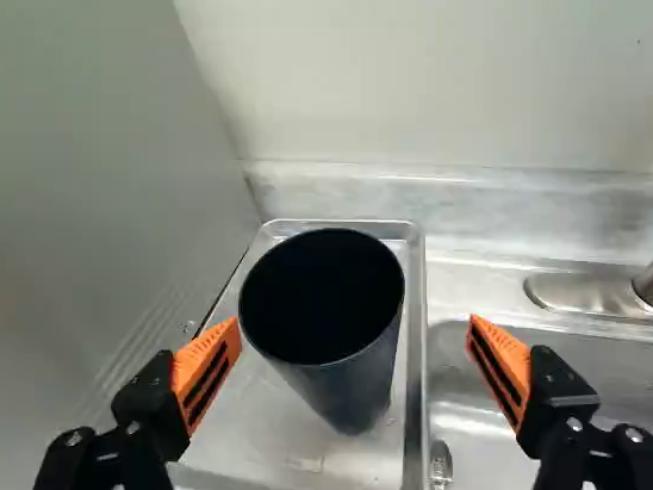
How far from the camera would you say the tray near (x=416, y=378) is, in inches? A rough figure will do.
About 10 in from the camera.

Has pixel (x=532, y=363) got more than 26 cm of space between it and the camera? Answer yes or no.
no

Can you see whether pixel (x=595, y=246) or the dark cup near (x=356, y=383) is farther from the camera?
Pixel (x=595, y=246), I'd say.

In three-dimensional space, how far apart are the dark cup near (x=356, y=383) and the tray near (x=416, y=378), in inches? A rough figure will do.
Estimated: 6 in.

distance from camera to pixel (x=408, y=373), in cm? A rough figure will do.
Roughly 27 cm from the viewpoint.

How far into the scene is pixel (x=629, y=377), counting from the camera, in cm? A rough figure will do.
Roughly 29 cm from the viewpoint.

